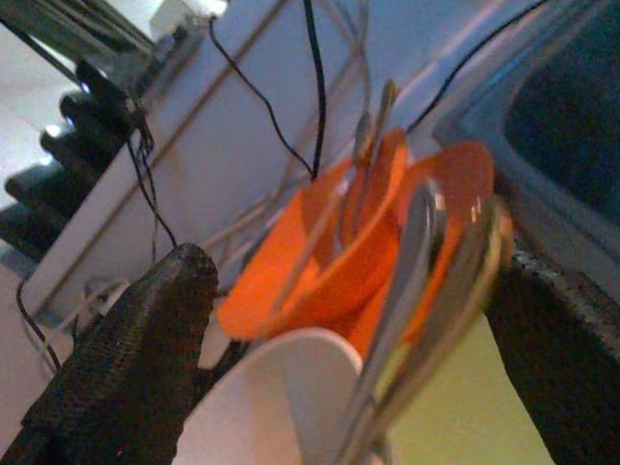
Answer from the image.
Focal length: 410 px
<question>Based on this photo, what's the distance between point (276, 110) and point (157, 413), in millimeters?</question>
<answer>408 mm</answer>
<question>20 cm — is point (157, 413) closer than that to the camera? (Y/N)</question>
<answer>Y</answer>
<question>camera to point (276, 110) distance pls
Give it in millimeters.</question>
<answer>Around 442 mm.</answer>
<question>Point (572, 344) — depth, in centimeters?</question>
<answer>The depth is 6.5 cm.</answer>
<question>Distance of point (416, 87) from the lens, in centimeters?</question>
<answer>43.6 cm or so.</answer>
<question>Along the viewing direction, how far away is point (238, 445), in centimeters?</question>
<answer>About 18.8 cm from the camera.</answer>
